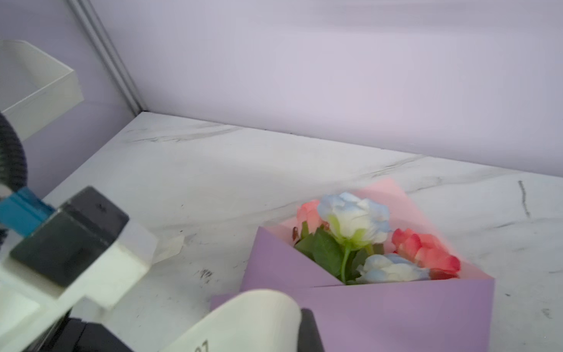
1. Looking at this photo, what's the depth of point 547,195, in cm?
37.4 centimeters.
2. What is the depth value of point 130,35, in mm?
580 millimeters.
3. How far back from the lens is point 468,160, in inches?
17.7 inches.
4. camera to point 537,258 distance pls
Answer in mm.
321 millimeters.
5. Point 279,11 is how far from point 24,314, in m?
0.448 meters.
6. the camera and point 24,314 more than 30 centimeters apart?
No.
